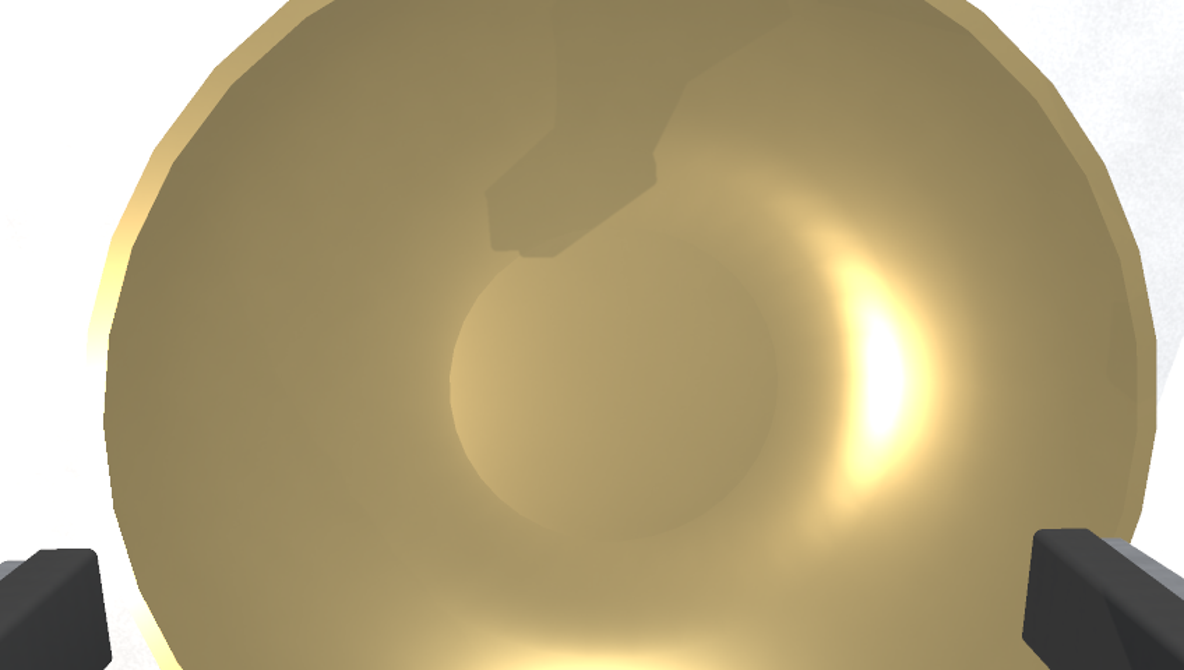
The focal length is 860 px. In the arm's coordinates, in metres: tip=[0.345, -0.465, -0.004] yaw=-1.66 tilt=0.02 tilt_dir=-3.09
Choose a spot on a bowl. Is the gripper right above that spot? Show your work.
Bowl: at (613, 342)
Where the gripper would land: (569, 392)
Error right in the picture ≈ 0.009 m
Error up in the picture ≈ 0.010 m
Picture right, in the arm's axes = (cos(yaw), sin(yaw)) = (cos(-1.66), sin(-1.66)) = (-0.089, -0.996)
Picture up, in the arm's axes = (-sin(yaw), cos(yaw)) = (0.996, -0.089)
Move = error right × picture right + error up × picture up = 0.009 × (-0.089, -0.996) + 0.010 × (0.996, -0.089) = (0.009, -0.010) m
Target = tip + move = (0.345, -0.465) + (0.009, -0.010) = (0.354, -0.475) m
Distance to move = √(0.009² + (-0.010)²) = 0.013 m
Lined up (within 0.02 m)? 0.013 < 0.02, so yes
